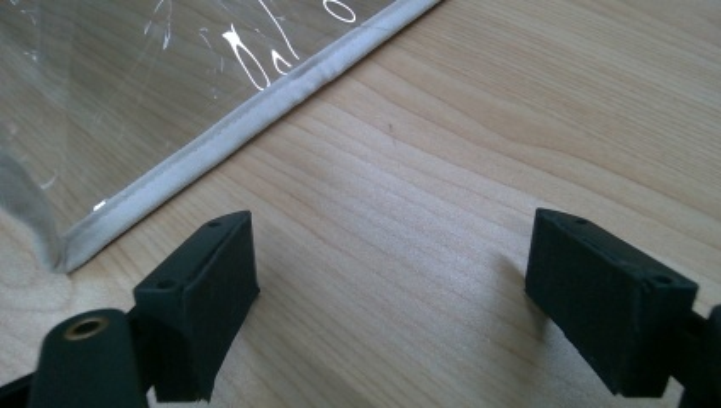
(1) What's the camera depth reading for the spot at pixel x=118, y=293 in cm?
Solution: 12
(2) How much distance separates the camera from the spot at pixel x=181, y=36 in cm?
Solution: 17
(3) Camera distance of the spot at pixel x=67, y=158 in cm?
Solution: 14
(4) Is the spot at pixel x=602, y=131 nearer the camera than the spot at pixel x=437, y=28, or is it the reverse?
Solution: spot at pixel x=602, y=131
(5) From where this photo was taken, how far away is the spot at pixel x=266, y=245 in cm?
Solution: 12
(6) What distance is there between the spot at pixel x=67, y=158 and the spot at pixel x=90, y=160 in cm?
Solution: 1
